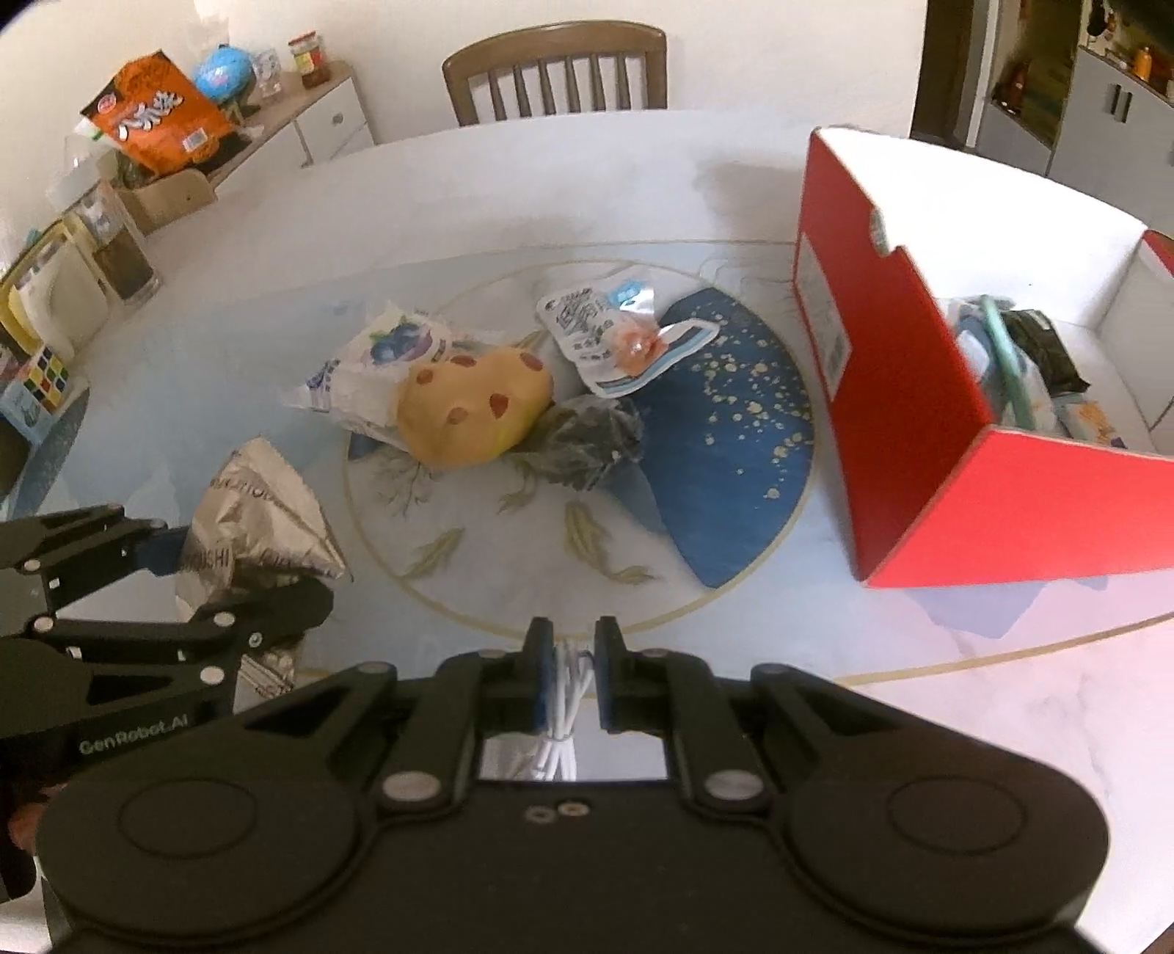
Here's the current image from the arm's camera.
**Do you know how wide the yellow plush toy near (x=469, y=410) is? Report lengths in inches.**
~1.9 in

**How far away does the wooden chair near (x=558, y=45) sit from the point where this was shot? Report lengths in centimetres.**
~77.5 cm

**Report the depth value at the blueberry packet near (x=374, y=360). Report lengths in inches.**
~9.3 in

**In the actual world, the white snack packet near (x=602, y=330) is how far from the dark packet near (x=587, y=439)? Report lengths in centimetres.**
~8.6 cm

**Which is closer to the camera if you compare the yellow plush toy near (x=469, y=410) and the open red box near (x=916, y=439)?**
the open red box

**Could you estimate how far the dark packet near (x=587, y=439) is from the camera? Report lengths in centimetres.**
~20.8 cm

